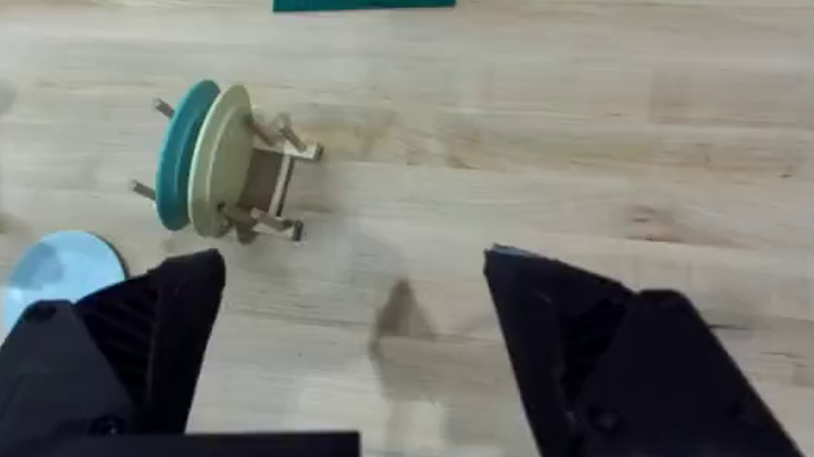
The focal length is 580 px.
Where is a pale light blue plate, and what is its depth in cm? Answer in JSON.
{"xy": [69, 266], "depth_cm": 50.1}
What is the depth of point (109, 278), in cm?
49.2
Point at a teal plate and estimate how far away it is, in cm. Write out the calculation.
Location: (195, 104)
Opposite edges: (165, 226), (199, 83)
Size in pixels = √((199 - 165)² + (226 - 83)²) = 147 px
Real size ≈ 10.3 cm
Depth = focal length · real size / size in pixels = 580 · 10.3 / 147 = 40.6 cm
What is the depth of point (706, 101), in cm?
43.7
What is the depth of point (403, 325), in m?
0.445
